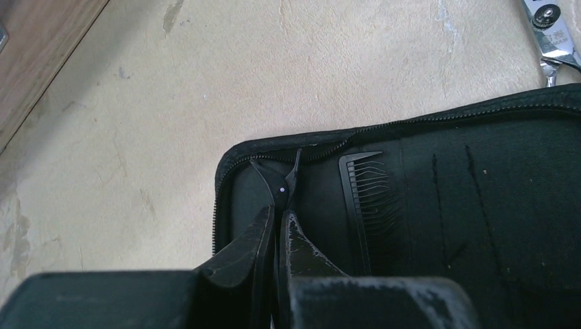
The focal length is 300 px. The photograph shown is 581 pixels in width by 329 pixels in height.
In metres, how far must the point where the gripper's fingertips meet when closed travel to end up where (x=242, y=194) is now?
0.035

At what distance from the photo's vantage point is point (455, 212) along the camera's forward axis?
0.128 metres

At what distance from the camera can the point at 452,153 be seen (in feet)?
0.426

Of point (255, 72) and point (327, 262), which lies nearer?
point (327, 262)

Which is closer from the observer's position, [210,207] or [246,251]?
[246,251]

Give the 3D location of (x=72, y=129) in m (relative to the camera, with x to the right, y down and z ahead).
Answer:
(-0.197, -0.033, 0.257)

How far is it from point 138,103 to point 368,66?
0.578ft

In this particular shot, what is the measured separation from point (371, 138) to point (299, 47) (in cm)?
7.5

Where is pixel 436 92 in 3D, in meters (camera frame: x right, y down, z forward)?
(0.072, -0.038, 0.148)

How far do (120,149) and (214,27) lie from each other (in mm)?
121

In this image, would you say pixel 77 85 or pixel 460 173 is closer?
pixel 460 173

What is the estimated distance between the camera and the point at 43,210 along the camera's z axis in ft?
0.867

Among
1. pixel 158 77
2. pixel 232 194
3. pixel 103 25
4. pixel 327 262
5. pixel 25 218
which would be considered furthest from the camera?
pixel 25 218

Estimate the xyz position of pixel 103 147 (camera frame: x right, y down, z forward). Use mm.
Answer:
(-158, -16, 240)

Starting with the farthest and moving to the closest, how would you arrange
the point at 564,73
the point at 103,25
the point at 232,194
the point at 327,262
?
1. the point at 103,25
2. the point at 232,194
3. the point at 564,73
4. the point at 327,262

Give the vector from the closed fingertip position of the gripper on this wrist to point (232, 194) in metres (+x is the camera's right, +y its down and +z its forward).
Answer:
(-0.030, -0.008, 0.028)

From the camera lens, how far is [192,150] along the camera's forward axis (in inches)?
8.04

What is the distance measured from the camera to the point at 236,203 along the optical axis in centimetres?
17.6

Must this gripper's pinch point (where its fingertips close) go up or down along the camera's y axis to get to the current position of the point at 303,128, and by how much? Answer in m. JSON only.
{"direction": "up", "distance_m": 0.047}

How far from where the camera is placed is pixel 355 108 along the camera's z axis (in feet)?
0.536

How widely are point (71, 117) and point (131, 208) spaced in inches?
4.39

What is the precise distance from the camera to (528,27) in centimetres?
13.5

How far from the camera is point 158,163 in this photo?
215 millimetres

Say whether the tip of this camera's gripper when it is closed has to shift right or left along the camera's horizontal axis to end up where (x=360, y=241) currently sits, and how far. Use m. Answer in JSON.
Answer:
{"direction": "right", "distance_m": 0.040}

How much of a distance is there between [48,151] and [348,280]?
33.1 centimetres

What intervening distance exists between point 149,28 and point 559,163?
0.268m

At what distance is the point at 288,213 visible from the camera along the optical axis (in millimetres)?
132
